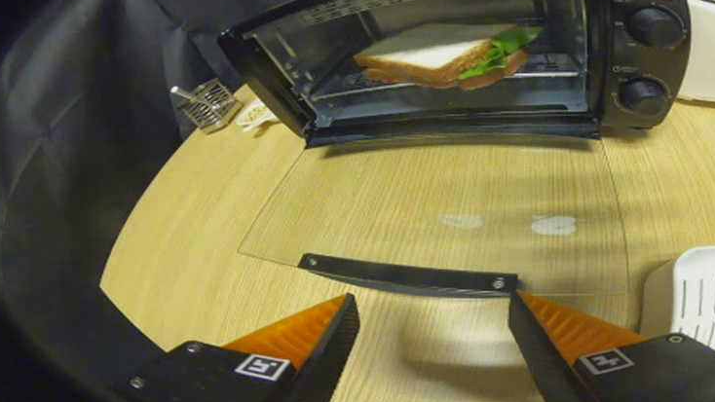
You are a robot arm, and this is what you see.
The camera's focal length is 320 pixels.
- how far away is the black toaster oven seen at (462, 57) from the camera in this shot
Report lengths in cm. Tell me briefly.
- Maybe 18.9 centimetres.
- Can you tell if the point at (266, 209) is more than 77 centimetres away from the camera?
- No
- Camera-to-point at (320, 180) range (cm)? Answer in a sentence.
- That's 34.0 centimetres.
